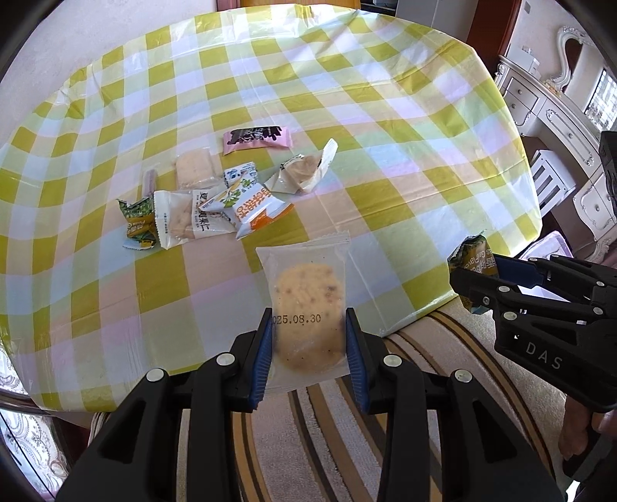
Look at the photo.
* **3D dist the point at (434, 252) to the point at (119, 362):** 12.5 in.
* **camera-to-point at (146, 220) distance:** 7.3 in.
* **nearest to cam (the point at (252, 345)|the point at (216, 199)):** The point at (252, 345).
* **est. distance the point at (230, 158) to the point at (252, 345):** 9.3 in.
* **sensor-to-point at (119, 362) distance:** 5.8 in.
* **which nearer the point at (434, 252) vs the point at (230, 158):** The point at (434, 252).
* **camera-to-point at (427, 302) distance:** 7.4 in.
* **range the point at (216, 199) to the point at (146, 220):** 3.0 in.
